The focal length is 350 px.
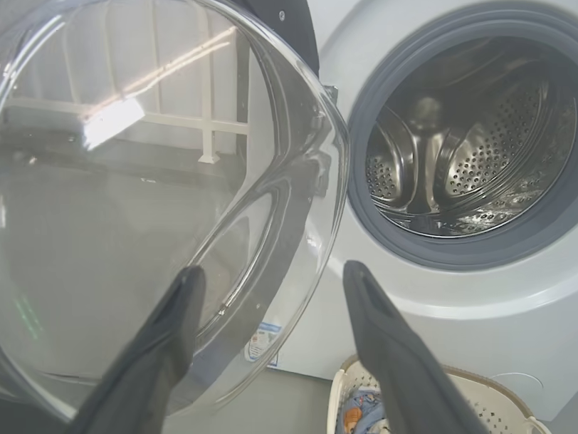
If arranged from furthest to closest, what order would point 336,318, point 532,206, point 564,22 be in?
point 336,318, point 532,206, point 564,22

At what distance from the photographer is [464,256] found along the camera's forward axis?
1.671ft

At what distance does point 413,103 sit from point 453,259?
231mm

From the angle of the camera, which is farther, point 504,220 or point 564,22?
point 504,220

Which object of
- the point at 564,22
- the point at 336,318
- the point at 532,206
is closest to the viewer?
the point at 564,22

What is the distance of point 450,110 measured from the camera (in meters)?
0.436

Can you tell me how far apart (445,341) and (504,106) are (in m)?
0.357

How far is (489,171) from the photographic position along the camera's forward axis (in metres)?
0.464

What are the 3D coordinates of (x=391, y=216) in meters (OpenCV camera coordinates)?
(0.144, -0.001, 0.500)

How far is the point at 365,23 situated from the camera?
1.252 feet

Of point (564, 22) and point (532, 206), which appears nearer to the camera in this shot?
point (564, 22)

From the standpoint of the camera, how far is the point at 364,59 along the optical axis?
1.308 feet

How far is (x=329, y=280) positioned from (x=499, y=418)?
334 mm

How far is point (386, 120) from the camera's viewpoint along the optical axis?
443mm

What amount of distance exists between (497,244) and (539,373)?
247 millimetres

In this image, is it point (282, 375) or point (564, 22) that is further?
point (282, 375)

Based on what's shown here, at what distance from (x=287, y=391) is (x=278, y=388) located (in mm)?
19

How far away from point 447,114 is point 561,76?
12.1 cm

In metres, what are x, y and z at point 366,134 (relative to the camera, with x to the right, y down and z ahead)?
(0.095, -0.102, 0.434)

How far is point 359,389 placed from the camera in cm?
57.2

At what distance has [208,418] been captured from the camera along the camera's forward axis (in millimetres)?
588

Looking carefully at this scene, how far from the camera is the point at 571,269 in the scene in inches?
19.08

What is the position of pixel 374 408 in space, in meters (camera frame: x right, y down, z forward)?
(0.130, 0.289, 0.541)
